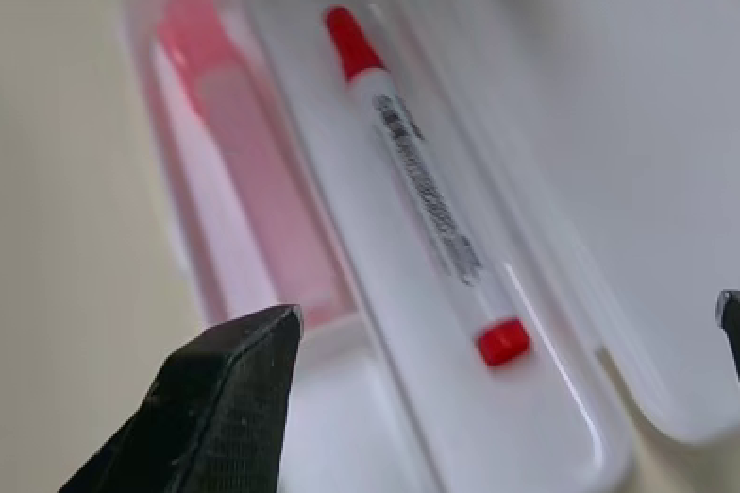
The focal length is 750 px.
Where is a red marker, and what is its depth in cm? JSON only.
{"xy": [478, 293], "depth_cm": 19.8}
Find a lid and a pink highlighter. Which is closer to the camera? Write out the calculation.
Lid: at (705, 118), depth ≈ 16.4 cm
Pink highlighter: at (210, 65), depth ≈ 22.6 cm
Compare the depths: 16.4 < 22.6
Closer to the camera: lid
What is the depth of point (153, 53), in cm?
24.3
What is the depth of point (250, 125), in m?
0.227
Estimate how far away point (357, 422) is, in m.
0.192
